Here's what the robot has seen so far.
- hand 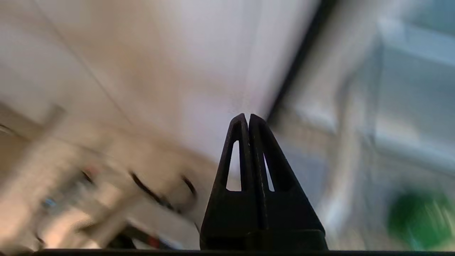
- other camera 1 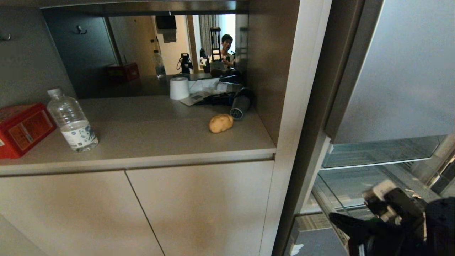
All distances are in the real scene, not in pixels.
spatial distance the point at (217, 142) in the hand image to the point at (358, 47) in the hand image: 578 mm.
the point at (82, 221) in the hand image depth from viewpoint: 1009 mm.
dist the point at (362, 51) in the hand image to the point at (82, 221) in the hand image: 1197 mm.
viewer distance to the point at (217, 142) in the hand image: 824 mm.
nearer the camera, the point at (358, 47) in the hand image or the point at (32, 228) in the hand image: The point at (358, 47) in the hand image.
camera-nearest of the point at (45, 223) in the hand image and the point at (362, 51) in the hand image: The point at (362, 51) in the hand image.
